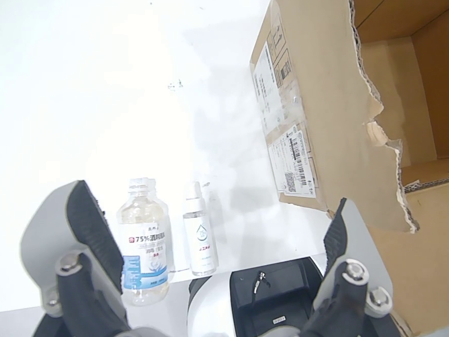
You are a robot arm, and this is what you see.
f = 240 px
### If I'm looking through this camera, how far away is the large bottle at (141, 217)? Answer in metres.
Its depth is about 0.342 m.

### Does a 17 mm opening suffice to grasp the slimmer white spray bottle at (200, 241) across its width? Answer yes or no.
no

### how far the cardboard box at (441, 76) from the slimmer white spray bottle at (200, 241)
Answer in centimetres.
Roughly 46.7 cm in a straight line.

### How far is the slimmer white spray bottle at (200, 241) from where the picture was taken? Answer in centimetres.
About 36.0 cm.

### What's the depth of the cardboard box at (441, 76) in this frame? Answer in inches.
The depth is 14.5 in.

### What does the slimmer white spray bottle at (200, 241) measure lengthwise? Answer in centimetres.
14.4 cm.

